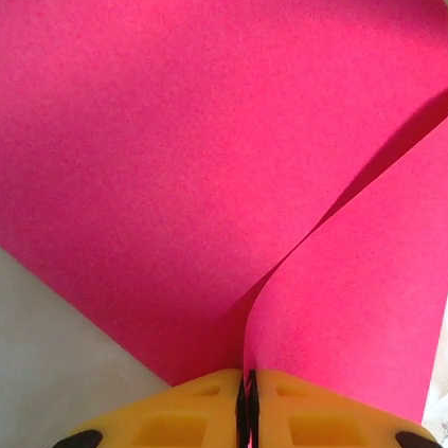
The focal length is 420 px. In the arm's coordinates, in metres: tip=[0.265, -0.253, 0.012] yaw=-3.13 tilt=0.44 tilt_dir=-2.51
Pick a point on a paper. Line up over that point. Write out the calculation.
Paper: pixel (149, 137)
Where the gripper would land: (248, 388)
Gap right in the image ~ -0.019 m
Gap up in the image ~ 0.054 m
Image right, in the arm's axes = (cos(yaw), sin(yaw)) = (cos(-3.13), sin(-3.13)) = (-1.000, -0.012)
Image up, in the arm's axes = (-sin(yaw), cos(yaw)) = (0.012, -1.000)
Move = gap right * image right + gap up * image up = -0.019 * (-1.000, -0.012) + 0.054 * (0.012, -1.000) = (0.020, -0.054) m
Goal = tip + move = (0.265, -0.253) + (0.020, -0.054) = (0.285, -0.307) m
Length of the move = sqrt(0.020**2 + (-0.054)**2) = 0.058 m
Already lined up (within 0.02 m)? 0.058 >= 0.02, so no
